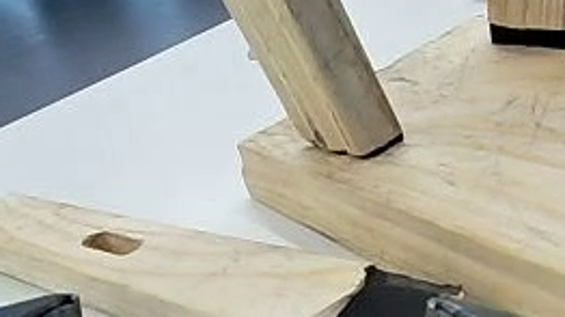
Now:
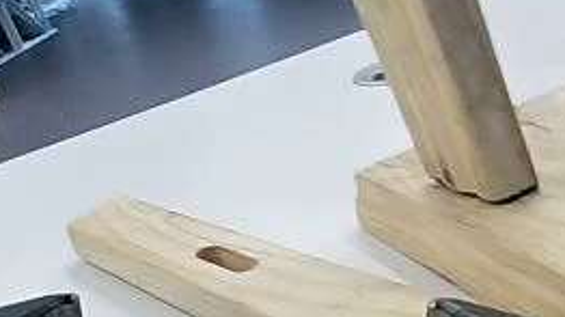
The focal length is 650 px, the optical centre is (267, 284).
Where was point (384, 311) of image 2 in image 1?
[259, 274]
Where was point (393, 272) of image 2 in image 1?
[277, 237]
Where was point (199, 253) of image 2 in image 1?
[85, 241]
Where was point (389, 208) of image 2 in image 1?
[270, 174]
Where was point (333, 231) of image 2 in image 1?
[224, 205]
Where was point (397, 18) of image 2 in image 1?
out of view
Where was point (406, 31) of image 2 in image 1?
out of view
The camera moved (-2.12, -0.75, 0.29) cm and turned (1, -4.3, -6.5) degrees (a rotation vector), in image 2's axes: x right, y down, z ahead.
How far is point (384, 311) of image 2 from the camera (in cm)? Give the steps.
Same point in image 1: (259, 274)
Lens distortion: small
With the camera's turn undone = (259, 274) rotated by (-1, 4.3, 6.5) degrees = (308, 287)
Shift in x = 308 − 384 = -76 px
Pixels from centre = 308 − 267 = 41 px
Depth = (focal length × move right − pixels from centre × move ahead) / shift = (650 × (-2.12) − 41 × 0.29) / (-76) = (-1378 − 11.89) / (-76) = -1389.89 / (-76) = 18.3 cm
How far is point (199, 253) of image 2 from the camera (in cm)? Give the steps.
Same point in image 1: (85, 241)
Lens distortion: small
With the camera's turn undone = (85, 241) rotated by (-1, 4.3, 6.5) degrees = (142, 236)
Shift in x = 142 − 199 = -57 px
Pixels from centre = 142 − 267 = -125 px
Depth = (focal length × move right − pixels from centre × move ahead) / shift = (650 × (-2.12) − (-125) × 0.29) / (-57) = (-1378 − (-36.25)) / (-57) = -1341.75 / (-57) = 23.5 cm
